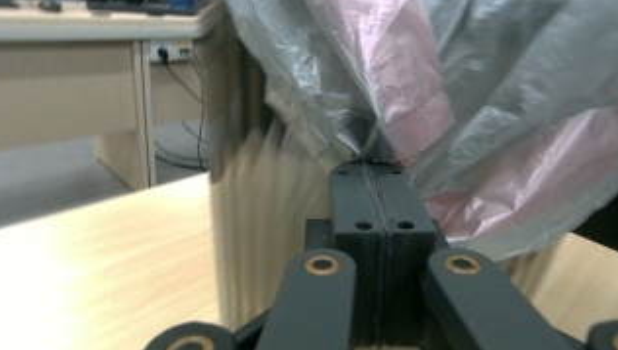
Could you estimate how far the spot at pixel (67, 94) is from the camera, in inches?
57.7 inches
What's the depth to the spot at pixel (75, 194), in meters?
1.793 meters
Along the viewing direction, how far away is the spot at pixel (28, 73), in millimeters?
1362 millimeters
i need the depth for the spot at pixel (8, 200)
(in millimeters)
1700 millimeters
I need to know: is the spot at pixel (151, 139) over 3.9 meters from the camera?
nope
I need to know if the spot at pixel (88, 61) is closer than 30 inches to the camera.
nope
